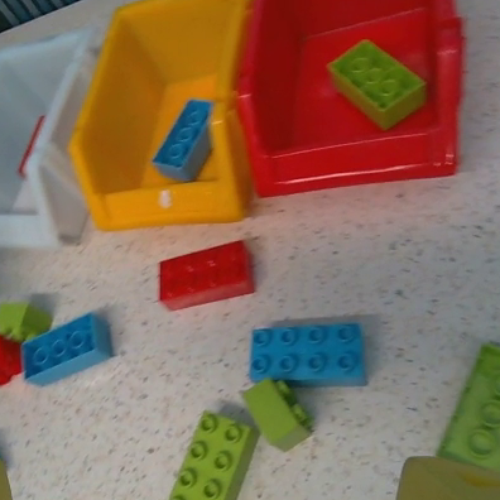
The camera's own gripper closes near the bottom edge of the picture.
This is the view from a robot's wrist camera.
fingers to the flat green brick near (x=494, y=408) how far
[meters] 0.207 m, roughly.
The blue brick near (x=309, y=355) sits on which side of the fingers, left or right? I'd say right.
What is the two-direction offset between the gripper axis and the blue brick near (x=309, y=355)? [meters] The sideways and vertical offset from the gripper's axis to the blue brick near (x=309, y=355) is 0.062 m to the right and 0.079 m down.
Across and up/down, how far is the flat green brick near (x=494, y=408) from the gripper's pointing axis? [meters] It's 0.144 m to the right and 0.081 m down.
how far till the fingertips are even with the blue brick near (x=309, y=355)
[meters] Looks like 0.167 m.
